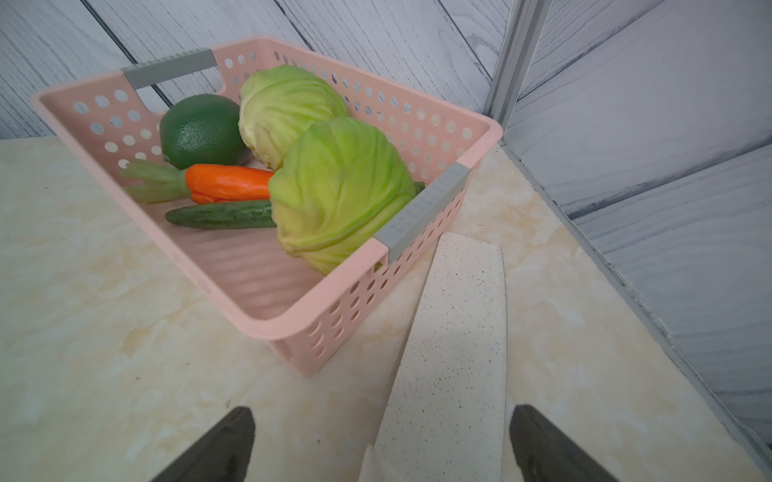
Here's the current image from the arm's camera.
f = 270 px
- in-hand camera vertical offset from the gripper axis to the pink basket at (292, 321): up 0.9in
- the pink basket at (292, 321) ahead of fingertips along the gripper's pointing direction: 0.5in
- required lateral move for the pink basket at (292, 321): left
